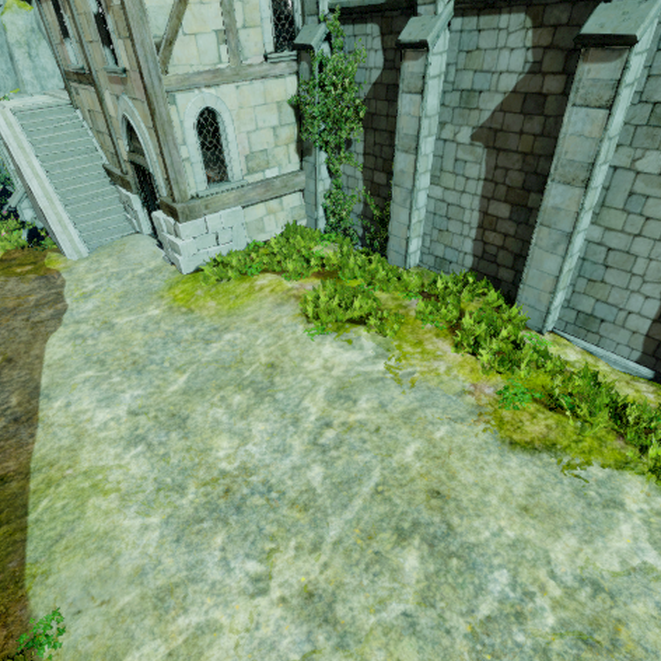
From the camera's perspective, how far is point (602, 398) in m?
6.71

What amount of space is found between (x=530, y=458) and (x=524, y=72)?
674 cm

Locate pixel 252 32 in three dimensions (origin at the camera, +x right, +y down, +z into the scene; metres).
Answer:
(-1.91, -7.19, 11.28)

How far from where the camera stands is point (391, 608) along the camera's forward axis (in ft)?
15.5

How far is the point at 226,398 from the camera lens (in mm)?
8212

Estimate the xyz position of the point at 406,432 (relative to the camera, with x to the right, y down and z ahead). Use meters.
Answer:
(1.17, 1.59, 6.87)

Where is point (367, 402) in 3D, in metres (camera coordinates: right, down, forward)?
(0.61, 1.24, 7.53)

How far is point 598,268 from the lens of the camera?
27.2 ft

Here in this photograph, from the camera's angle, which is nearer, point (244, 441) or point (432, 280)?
point (244, 441)

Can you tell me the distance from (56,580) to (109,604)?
884 mm

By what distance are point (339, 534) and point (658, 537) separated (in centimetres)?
378

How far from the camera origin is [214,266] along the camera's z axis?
12534mm

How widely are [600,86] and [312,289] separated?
616cm

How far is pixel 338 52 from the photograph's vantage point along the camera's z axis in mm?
11488

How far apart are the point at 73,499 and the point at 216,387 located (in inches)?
117

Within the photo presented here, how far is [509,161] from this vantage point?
9.05 m

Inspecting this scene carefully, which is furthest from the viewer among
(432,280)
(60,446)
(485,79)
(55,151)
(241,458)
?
(55,151)

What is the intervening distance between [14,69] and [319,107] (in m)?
16.8

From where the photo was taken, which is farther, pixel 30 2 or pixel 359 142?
pixel 30 2

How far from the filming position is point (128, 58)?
10654 millimetres

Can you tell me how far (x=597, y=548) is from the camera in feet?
17.0

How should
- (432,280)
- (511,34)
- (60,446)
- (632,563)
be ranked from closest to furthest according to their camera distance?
(632,563)
(60,446)
(511,34)
(432,280)

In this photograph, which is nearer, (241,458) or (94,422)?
(241,458)
